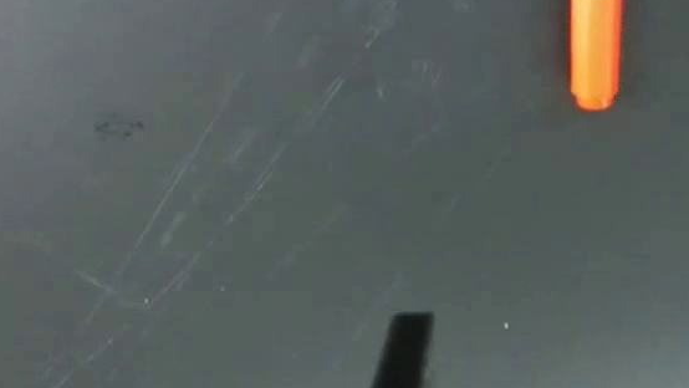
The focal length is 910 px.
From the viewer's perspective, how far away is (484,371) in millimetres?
452

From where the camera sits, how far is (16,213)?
0.425m

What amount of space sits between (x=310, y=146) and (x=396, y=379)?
0.882 feet

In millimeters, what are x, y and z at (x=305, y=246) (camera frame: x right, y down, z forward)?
(-17, 24, 423)

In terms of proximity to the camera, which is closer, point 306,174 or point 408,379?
point 408,379

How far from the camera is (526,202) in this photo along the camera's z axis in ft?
1.317

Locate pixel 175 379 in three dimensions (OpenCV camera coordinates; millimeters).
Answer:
(-81, 92, 467)

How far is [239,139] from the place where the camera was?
0.398 m

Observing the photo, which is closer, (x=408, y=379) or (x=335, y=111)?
(x=408, y=379)

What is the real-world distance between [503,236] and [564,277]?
0.125ft

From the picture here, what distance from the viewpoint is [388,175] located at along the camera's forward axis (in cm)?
40.1

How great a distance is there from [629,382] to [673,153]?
0.133 meters

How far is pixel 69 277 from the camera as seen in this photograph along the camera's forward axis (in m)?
0.441

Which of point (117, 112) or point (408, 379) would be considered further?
point (117, 112)

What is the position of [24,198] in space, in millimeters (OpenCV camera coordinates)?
(-133, 3, 421)

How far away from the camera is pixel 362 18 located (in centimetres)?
36.7

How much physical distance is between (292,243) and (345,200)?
0.033m

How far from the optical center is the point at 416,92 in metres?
0.381

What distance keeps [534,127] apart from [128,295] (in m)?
0.202

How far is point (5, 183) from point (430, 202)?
0.585ft

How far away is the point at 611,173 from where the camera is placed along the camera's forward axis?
391mm
